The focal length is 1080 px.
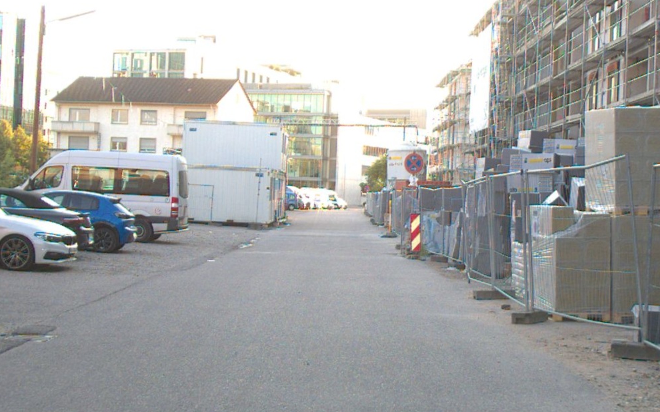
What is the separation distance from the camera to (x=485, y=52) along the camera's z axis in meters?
66.7

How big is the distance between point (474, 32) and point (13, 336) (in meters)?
66.6

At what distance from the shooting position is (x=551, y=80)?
4543 cm

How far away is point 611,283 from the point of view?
48.6 ft

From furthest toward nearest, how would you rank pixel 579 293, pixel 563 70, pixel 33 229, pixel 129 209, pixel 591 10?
pixel 563 70 → pixel 591 10 → pixel 129 209 → pixel 33 229 → pixel 579 293

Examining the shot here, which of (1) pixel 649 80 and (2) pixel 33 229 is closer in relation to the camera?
(2) pixel 33 229

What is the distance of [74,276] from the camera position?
66.3 ft

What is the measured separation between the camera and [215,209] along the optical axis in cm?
5668

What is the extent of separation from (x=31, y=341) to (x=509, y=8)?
1861 inches

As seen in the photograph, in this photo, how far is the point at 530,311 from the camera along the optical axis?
1438 centimetres

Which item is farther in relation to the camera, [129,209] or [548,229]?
[129,209]

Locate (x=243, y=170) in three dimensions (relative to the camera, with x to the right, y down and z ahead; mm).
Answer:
(-4515, -1780, 56660)

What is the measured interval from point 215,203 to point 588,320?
43.2 metres

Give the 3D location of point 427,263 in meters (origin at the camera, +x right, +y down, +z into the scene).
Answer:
(2.43, 1.38, 26.86)

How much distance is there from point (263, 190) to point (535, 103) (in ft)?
48.5

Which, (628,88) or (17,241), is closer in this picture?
(17,241)

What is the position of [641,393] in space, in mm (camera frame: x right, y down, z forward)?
(2613, 1501, 8946)

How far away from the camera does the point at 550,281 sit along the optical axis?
585 inches

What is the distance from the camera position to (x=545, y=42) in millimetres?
50168

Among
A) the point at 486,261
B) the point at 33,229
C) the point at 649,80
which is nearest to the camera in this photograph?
the point at 486,261

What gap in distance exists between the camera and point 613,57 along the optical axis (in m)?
39.7

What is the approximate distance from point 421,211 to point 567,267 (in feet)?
63.9

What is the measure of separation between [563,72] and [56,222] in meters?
27.4
